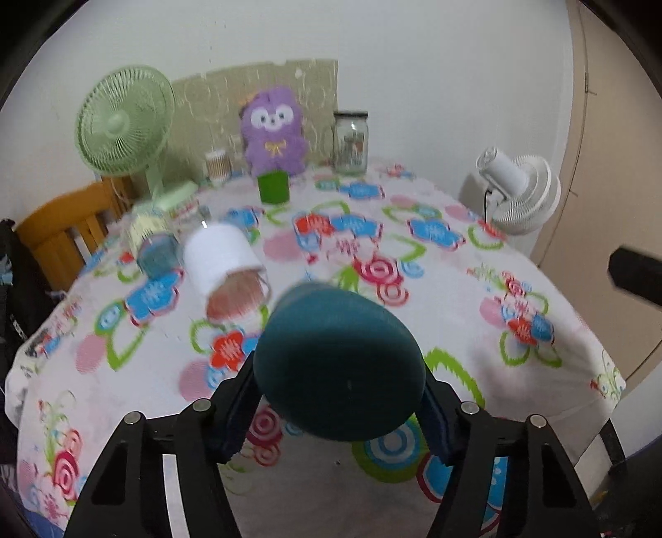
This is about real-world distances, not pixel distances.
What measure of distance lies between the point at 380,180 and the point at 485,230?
0.793 feet

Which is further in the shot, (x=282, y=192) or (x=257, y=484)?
(x=282, y=192)

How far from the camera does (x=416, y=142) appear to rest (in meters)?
0.624

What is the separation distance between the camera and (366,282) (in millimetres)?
250

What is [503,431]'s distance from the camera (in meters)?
0.061

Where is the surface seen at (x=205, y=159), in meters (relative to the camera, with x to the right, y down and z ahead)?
(-0.299, -0.302, 0.486)

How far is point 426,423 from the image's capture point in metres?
0.082

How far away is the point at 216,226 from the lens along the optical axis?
20.4cm

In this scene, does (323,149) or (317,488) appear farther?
(323,149)

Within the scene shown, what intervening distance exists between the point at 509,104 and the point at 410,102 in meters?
0.437

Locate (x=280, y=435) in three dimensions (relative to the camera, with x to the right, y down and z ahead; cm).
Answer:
(-3.4, 9.5, 14.2)

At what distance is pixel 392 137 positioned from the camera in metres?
0.602

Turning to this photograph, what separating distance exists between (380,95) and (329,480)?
0.744 m

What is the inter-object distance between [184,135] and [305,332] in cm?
64.9

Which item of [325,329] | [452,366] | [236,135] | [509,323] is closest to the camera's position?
[325,329]

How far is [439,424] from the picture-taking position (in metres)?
0.070

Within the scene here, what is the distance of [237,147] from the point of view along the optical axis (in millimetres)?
525

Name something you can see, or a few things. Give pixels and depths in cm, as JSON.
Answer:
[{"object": "teal cup", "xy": [339, 368], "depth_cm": 7.6}]
